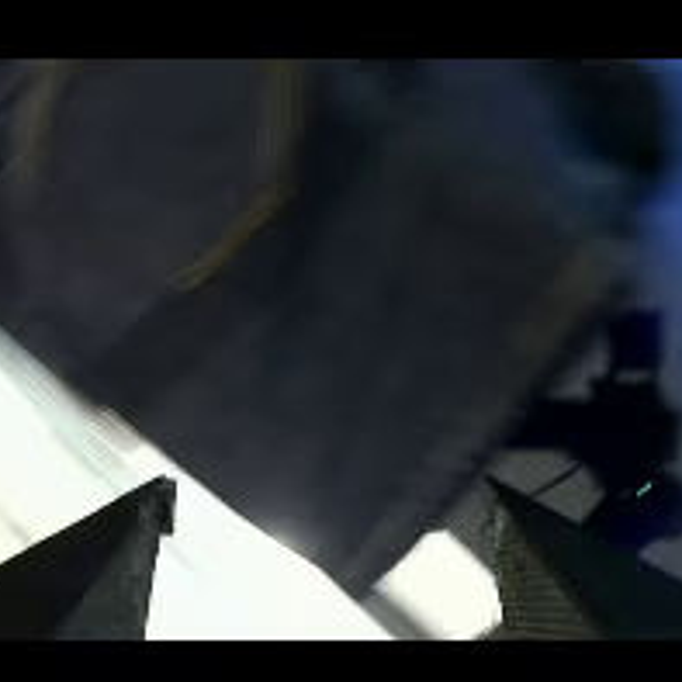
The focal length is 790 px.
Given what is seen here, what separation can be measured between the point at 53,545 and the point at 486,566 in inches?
11.20

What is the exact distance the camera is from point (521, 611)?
0.569 feet

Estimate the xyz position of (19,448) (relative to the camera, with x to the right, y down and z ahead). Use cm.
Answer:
(-19.7, 6.6, 47.7)

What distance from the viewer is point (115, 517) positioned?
16.6 cm

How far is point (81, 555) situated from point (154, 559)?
0.041m

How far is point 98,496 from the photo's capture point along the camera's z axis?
1.508 ft

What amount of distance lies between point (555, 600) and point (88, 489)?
1.196 ft

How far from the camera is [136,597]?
174 millimetres

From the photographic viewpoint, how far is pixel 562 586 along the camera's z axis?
15.1 centimetres

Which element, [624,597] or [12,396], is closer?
[624,597]

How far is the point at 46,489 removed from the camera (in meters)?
0.471

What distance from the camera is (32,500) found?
0.475 metres

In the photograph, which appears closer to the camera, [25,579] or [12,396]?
[25,579]

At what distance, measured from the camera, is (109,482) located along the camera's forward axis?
45.8 cm

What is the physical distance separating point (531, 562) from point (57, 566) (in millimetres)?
96

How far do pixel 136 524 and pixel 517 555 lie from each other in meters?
0.084

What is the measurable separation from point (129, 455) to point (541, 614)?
1.095 feet

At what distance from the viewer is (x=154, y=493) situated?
0.184 m

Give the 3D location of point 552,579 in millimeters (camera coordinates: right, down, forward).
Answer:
(42, 47, 155)

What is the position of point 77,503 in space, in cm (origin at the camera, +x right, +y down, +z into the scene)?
(-15.7, 9.7, 46.4)
